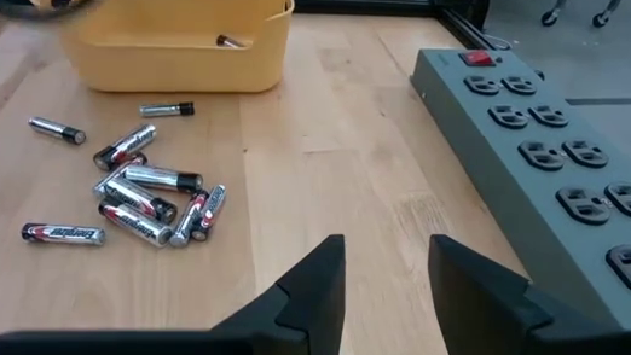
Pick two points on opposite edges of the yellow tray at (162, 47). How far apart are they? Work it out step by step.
Physical span ≈ 17.3 cm
Edges: (58, 27), (288, 27)
Span in pixels = 288 - 58 = 230 px
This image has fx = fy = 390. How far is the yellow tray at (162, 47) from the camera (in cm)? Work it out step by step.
Distance = focal length * physical span / span in pixels = 390 * 17.3 / 230 = 29.3 cm
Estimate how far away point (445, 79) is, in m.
0.359
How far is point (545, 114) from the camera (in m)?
0.324
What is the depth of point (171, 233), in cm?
23.8
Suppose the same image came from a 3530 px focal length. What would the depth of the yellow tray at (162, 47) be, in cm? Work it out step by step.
Distance = focal length * physical span / span in pixels = 3530 * 17.3 / 230 = 265.5 cm
